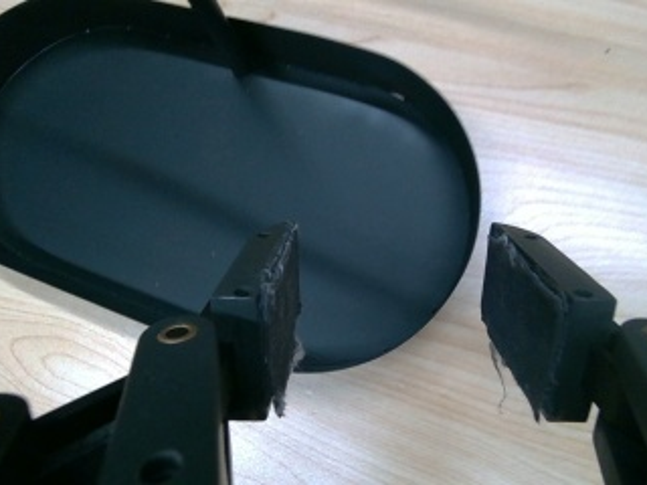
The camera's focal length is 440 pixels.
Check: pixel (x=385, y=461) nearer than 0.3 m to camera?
Yes.
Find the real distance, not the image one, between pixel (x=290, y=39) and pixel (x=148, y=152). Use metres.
0.100 m.
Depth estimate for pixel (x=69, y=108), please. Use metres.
0.270 m.
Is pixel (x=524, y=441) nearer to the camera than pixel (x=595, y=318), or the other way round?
Pixel (x=595, y=318).
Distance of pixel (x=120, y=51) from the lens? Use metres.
0.273 m.
